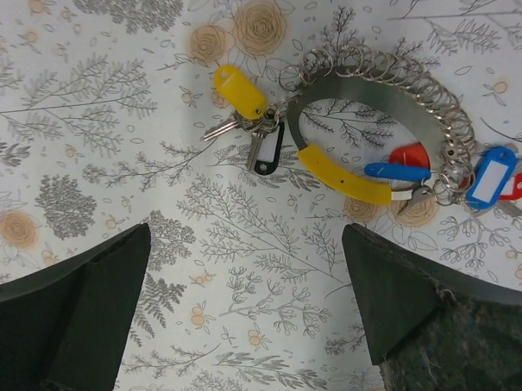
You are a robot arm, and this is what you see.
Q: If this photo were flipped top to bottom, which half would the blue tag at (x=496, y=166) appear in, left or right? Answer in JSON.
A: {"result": "right"}
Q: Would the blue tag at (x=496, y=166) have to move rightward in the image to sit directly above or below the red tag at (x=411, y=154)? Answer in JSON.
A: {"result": "no"}
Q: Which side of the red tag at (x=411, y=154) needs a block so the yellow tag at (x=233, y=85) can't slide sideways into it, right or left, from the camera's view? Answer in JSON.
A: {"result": "left"}
